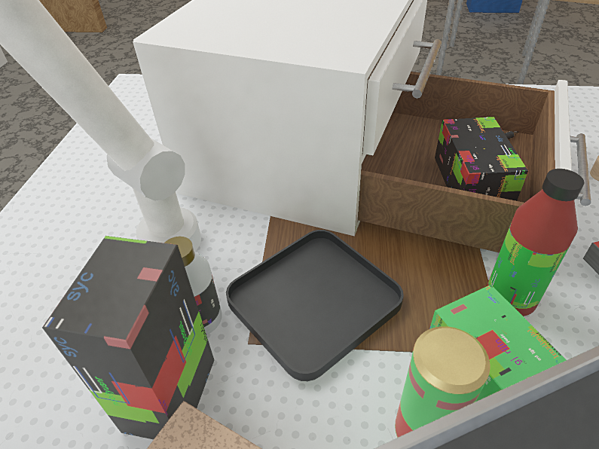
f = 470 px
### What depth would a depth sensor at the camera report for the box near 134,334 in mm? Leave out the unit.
309

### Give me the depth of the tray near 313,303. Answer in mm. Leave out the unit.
524

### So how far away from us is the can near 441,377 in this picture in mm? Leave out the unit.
318

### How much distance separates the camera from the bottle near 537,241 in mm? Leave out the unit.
429

